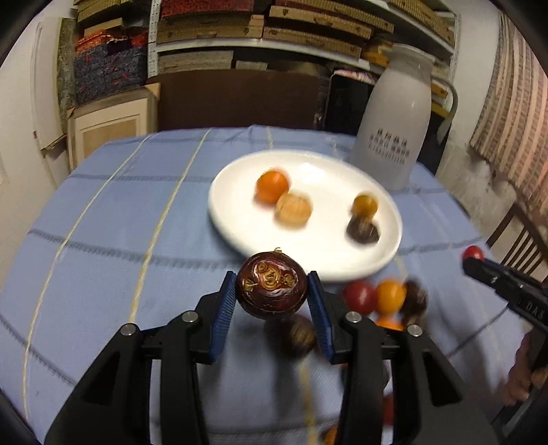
Guess how far the blue-clothed table @ (103, 240) is from the lens. Answer in cm.
Answer: Looks like 21.2cm.
How much distance separates the camera from the spot at (445, 243)? Answer in cm.
Answer: Depth: 28.1cm.
How much distance separates the camera from the spot at (207, 104)? Answer in cm.
Answer: Around 90.1cm.
Find the depth of the spot at (325, 125). Answer in cm.
Answer: I'd say 102.6cm.
How much distance separates the camera from the spot at (127, 158)? Answer in cm.
Answer: Roughly 36.6cm.
How far does the camera sit from the dark brown fruit @ (271, 289)? Answer in cm.
Answer: The camera is 10.8cm from the dark brown fruit @ (271, 289).
Camera distance of the spot at (300, 326)? Answer in cm.
Answer: Depth: 15.4cm.
